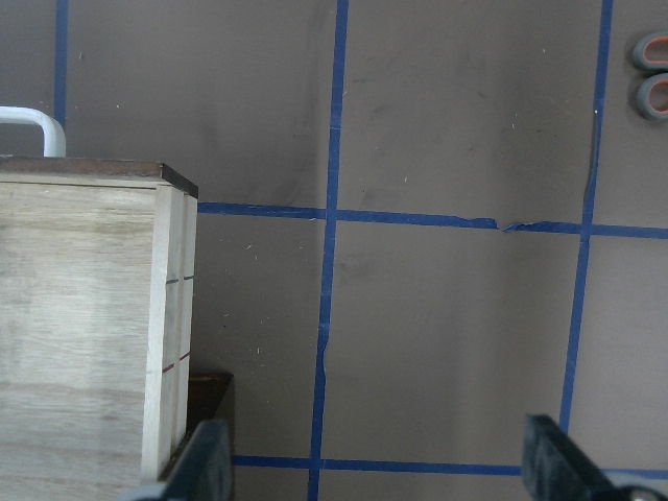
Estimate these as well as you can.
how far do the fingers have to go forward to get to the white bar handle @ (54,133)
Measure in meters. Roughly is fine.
around 0.17 meters
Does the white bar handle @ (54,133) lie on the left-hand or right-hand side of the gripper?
left
